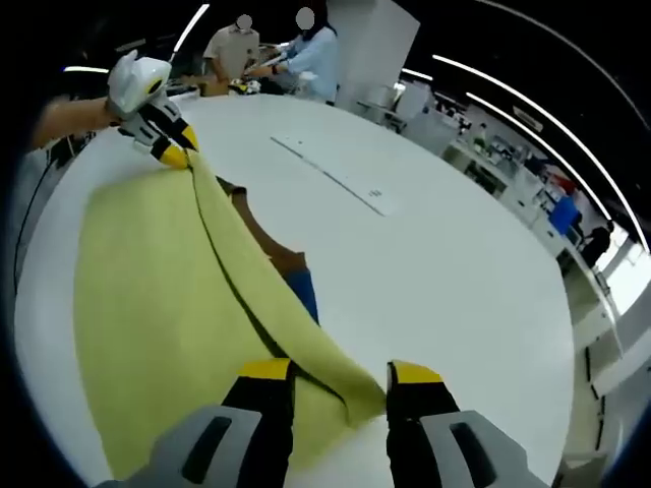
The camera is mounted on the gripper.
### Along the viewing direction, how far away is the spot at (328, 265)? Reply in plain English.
The spot at (328, 265) sits about 17.9 cm away.

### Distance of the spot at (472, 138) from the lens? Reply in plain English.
The depth is 365.2 cm.

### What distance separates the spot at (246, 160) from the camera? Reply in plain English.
27.8 cm or so.

